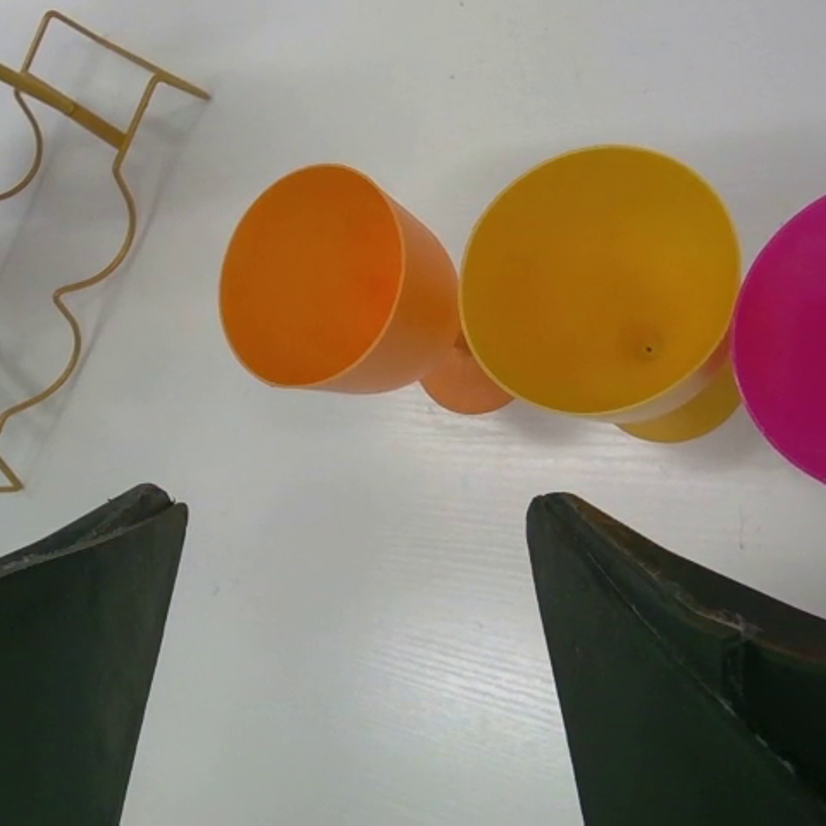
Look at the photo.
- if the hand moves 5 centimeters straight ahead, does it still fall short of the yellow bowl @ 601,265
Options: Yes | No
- Yes
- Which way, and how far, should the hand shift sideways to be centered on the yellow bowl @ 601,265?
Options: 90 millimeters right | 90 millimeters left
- 90 millimeters right
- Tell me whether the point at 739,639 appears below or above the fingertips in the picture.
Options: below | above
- below
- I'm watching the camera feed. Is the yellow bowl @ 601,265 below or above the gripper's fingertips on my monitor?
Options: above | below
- above
